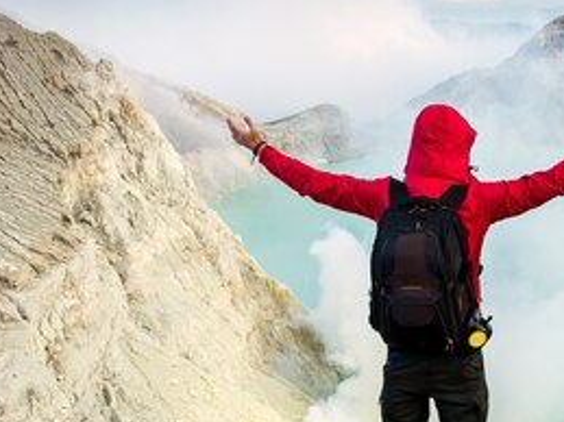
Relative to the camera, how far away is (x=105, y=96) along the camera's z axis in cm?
2455

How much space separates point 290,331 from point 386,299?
76.4ft

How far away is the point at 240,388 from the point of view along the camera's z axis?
24024 millimetres

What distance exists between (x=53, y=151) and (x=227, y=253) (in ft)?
23.4

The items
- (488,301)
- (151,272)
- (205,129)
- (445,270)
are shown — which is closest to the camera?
(445,270)

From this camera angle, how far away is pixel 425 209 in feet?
19.7

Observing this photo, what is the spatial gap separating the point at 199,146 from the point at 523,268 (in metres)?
27.5

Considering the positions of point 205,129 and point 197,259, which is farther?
point 205,129

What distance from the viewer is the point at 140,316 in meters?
22.3

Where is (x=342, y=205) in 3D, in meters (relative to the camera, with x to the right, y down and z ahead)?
(0.42, -0.04, 6.67)

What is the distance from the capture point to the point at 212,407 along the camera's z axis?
21.8 m

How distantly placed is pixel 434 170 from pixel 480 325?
1.01 metres

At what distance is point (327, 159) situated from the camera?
7922 centimetres

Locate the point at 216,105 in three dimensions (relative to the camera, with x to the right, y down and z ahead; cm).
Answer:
(-462, -761, 7271)

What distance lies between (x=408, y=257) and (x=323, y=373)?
76.8 ft

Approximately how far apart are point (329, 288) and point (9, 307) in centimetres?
1843

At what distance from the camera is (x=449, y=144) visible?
621 cm

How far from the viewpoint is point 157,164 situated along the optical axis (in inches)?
1022

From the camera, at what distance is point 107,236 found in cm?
2224

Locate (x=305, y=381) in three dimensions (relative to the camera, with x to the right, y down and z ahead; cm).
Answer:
(69, 483, 2788)

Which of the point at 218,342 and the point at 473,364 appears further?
the point at 218,342

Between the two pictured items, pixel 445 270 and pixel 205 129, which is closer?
pixel 445 270

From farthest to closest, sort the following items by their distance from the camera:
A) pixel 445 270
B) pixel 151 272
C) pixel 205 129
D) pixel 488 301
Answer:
pixel 205 129 > pixel 488 301 > pixel 151 272 > pixel 445 270
